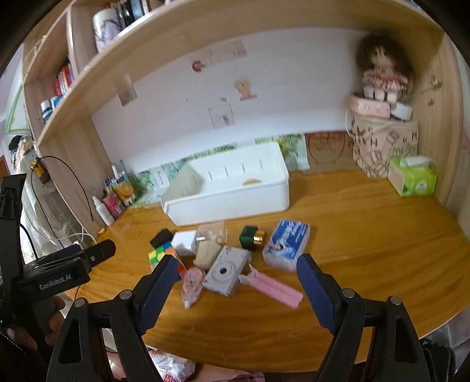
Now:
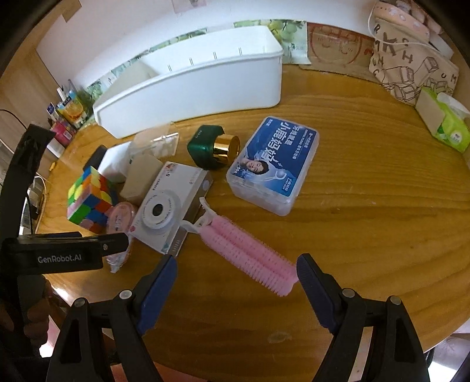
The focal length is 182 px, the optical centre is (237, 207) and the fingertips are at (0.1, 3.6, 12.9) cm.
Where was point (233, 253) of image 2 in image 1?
[267, 288]
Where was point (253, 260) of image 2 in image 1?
[277, 290]
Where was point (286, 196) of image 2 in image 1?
[292, 260]
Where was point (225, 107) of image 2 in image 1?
[255, 212]
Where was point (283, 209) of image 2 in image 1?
[292, 267]
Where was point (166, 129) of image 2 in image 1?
[221, 226]
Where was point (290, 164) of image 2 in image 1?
[294, 244]
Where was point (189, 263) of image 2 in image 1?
[241, 299]
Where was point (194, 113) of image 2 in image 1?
[235, 215]
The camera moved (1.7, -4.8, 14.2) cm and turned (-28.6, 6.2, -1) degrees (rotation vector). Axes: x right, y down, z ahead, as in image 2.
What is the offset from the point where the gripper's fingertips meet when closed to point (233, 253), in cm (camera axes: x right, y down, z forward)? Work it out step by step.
Same point in image 1: (267, 288)
Lens distortion: too large to triangulate
Depth ≈ 13.2 cm
Right of the camera = (x - centre x) · depth / focal length = (233 - 237) · 13.2 / 182 = -0.3 cm
Down from the camera = (y - centre y) · depth / focal length = (253 - 207) · 13.2 / 182 = 3.3 cm
Offset = (right, down, depth) - fingertips = (-0.3, 3.3, 13.2) - (0.1, 3.6, 12.9) = (-0.4, -0.3, 0.3) cm
Between the fingers? yes
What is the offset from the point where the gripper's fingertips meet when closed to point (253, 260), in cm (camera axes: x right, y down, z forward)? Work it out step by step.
Same point in image 1: (277, 290)
Lens distortion: too large to triangulate
Depth ≈ 12.8 cm
Right of the camera = (x - centre x) · depth / focal length = (253 - 237) · 12.8 / 182 = 1.1 cm
Down from the camera = (y - centre y) · depth / focal length = (260 - 207) · 12.8 / 182 = 3.7 cm
Offset = (right, down, depth) - fingertips = (1.1, 3.7, 12.8) - (0.1, 3.6, 12.9) = (1.0, 0.1, -0.1) cm
Between the fingers? yes
